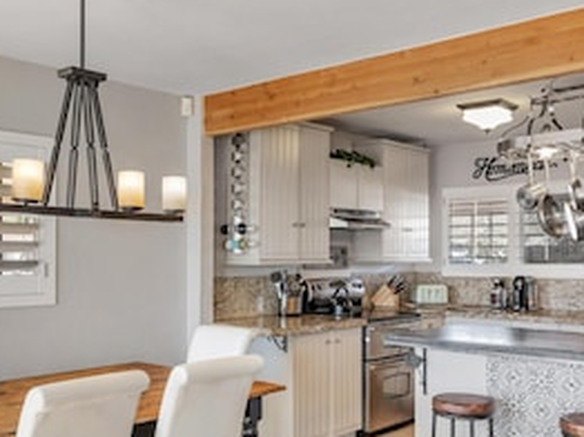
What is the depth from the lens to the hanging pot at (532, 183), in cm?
356.4
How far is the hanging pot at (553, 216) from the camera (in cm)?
352.7
